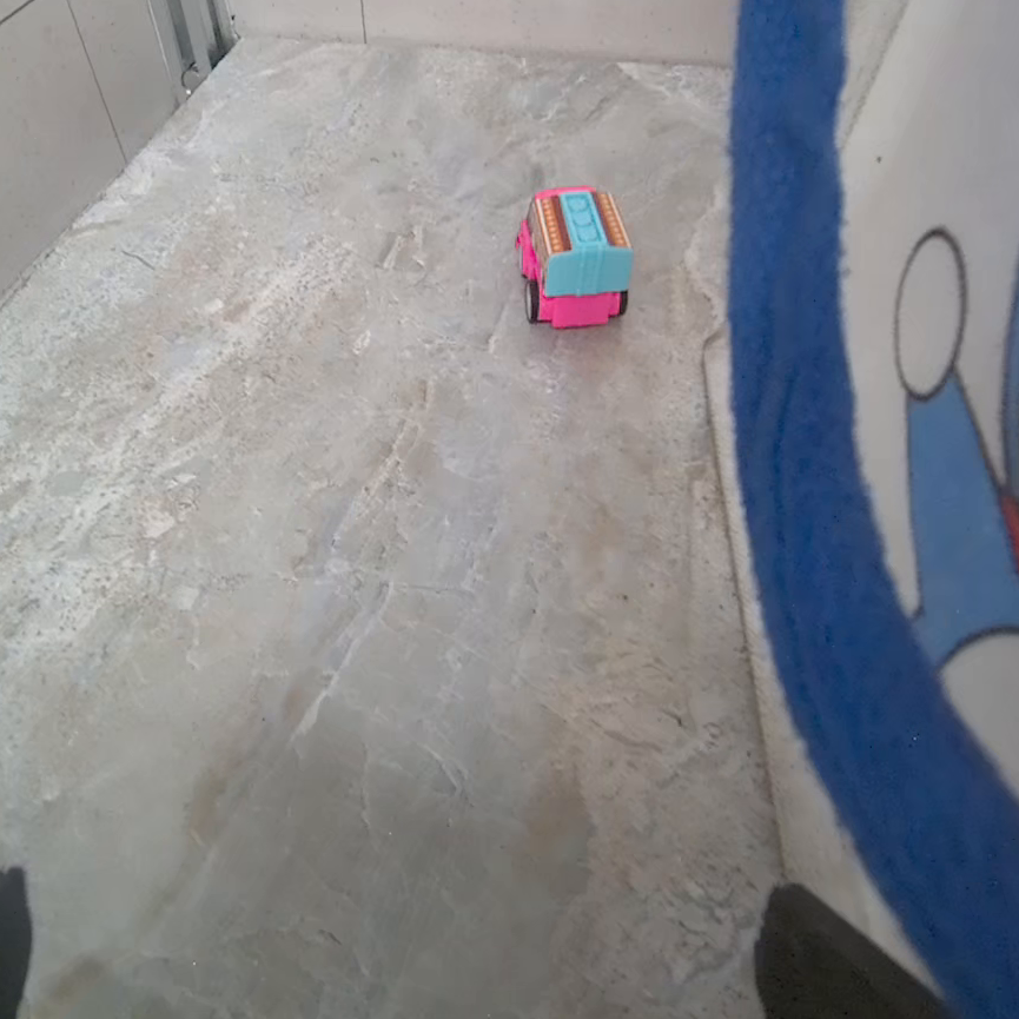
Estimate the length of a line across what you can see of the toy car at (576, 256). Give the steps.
True size: about 4.0 cm
Endpoints: (569, 187), (583, 326)
Apparent size = sqrt((583 - 569)^2 + (326 - 187)^2) = 140 px
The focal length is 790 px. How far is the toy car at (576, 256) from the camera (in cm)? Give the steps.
Depth = focal length * true size / apparent size = 790 * 4.0 / 140 = 22.6 cm
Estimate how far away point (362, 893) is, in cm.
15.5
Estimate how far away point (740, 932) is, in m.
0.145
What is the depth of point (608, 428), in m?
0.222
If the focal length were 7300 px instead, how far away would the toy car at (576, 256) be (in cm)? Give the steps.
Depth = focal length * true size / apparent size = 7300 * 4.0 / 140 = 208.6 cm
